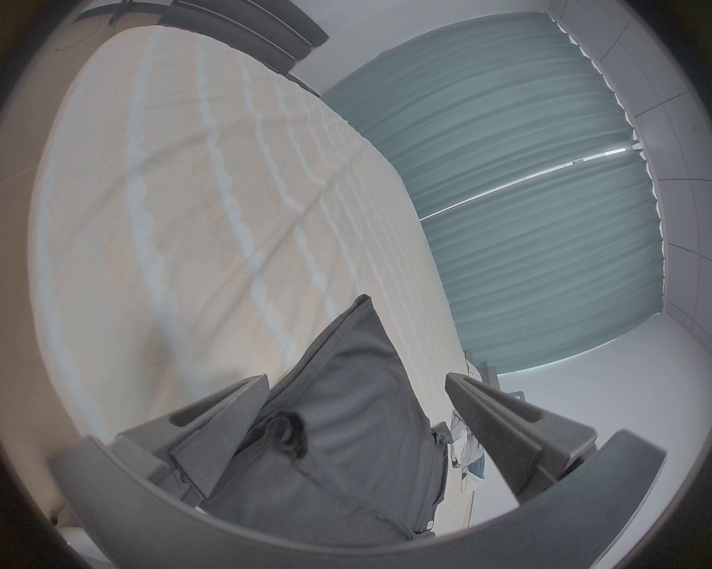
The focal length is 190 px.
Say whether the spot at pixel (243, 206) sits closer to the lens than the spot at pixel (500, 250) does. Answer in JSON.
Answer:
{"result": true}
Is the spot at pixel (182, 249) or the spot at pixel (487, 170) the nearer one? Answer in JSON.
Answer:
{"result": "spot at pixel (182, 249)"}
I want the one farther from the camera, the spot at pixel (313, 170) or the spot at pixel (531, 275). Answer in JSON.
Answer:
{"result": "spot at pixel (531, 275)"}
how far away is the spot at pixel (273, 250) from the camera in this shot
Answer in centimeters. Answer in JSON.
Answer:
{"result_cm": 17.2}
